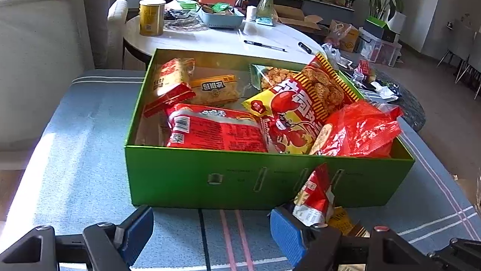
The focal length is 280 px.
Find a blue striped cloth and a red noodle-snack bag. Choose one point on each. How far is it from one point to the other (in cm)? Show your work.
Blue striped cloth: pixel (75, 185), depth ≈ 25.0 cm
Red noodle-snack bag: pixel (196, 127), depth ≈ 24.7 cm
Difference in the image plane ≈ 13.0 cm
Depth difference = 25.0 - 24.7 = 0.3 cm
Total distance = sqrt(difference in the image plane^2 + depth difference^2) = sqrt(13.0^2 + 0.3^2) = 13.0 cm
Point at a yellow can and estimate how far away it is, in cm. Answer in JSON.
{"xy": [150, 8], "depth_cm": 81.8}
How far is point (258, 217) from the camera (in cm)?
24.8
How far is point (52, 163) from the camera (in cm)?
26.6
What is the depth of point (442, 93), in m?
2.31
